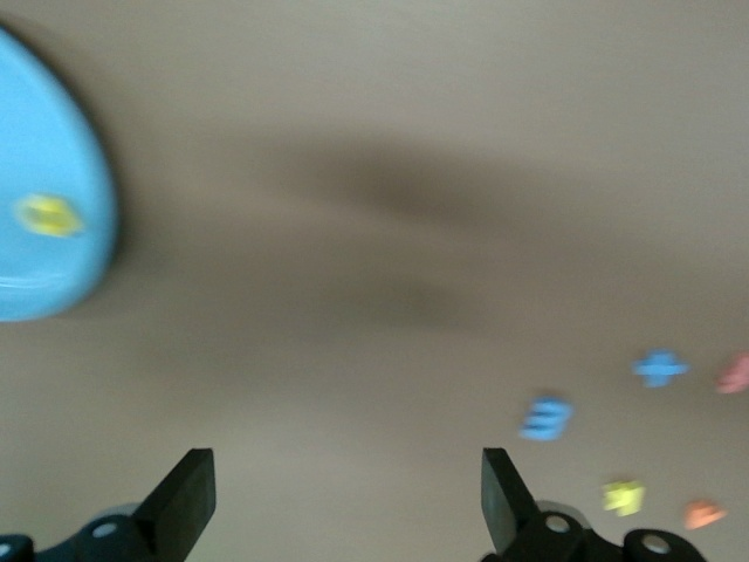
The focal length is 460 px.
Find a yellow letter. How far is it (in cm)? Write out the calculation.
Location: (46, 217)
Opposite edges: (46, 234), (53, 195)
Span in pixels = √((53 - 46)² + (234 - 195)²) = 40 px
True span ≈ 2.6 cm
Depth = focal length · true span / span in pixels = 460 · 2.6 / 40 = 29.9 cm
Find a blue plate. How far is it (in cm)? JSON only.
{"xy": [46, 176], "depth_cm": 27.9}
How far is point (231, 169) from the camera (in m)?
0.280
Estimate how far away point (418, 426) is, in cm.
36.5
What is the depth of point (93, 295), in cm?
32.4
